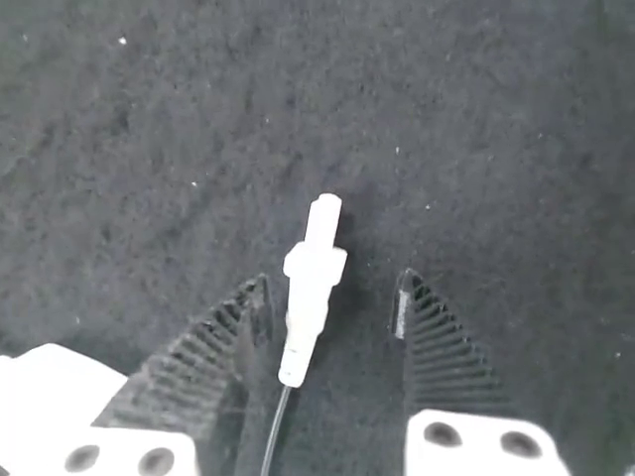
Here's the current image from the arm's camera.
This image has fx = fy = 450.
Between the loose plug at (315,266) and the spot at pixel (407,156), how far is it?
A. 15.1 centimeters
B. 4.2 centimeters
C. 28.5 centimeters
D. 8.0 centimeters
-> B. 4.2 centimeters
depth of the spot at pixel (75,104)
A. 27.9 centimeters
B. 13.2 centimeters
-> B. 13.2 centimeters
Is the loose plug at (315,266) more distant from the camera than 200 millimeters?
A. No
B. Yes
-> A. No
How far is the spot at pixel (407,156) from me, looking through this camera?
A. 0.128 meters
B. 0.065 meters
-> A. 0.128 meters
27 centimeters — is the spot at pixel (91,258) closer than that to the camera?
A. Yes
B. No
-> A. Yes
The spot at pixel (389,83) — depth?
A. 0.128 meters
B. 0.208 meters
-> A. 0.128 meters
